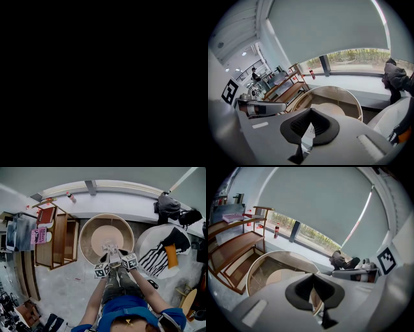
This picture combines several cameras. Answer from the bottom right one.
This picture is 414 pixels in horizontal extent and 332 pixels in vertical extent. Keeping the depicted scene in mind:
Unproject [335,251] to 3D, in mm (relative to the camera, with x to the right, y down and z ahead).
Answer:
(498, 42, 974)

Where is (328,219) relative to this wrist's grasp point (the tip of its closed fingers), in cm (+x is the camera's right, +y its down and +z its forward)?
(21.1, -48.1, 48.5)

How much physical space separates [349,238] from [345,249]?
233mm

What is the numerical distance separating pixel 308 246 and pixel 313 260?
12.32 inches

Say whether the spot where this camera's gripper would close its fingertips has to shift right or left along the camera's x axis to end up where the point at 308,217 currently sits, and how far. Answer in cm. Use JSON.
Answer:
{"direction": "left", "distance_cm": 7.0}

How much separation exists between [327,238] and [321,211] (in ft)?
1.670

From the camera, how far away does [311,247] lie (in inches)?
36.16

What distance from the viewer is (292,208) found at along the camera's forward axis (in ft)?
1.690

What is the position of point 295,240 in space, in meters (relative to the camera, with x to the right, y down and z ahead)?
(-0.296, -0.167, 0.837)

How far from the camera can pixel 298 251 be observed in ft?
2.351

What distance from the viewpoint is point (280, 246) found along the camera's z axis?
0.600 m

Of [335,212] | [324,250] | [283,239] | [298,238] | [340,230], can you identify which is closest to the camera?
[335,212]

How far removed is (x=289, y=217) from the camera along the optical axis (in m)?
0.571

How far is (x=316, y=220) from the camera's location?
0.608m

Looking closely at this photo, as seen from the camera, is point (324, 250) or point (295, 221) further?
point (324, 250)

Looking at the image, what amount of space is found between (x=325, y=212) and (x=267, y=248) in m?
0.960

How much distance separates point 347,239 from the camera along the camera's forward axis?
755 millimetres

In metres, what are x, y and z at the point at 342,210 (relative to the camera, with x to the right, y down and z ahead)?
(0.435, -0.563, 0.520)

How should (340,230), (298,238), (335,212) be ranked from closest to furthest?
(335,212)
(340,230)
(298,238)

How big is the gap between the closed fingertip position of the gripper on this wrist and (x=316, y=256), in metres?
0.763

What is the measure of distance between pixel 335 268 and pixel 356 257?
27.98 inches

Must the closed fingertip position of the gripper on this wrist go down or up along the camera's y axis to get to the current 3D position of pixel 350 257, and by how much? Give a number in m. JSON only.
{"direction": "down", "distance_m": 0.164}

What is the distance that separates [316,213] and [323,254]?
769 millimetres

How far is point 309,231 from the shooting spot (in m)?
0.867

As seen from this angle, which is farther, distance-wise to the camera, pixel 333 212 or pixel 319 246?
pixel 319 246

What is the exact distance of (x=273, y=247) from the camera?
22.15 inches

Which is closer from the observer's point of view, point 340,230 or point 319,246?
point 340,230
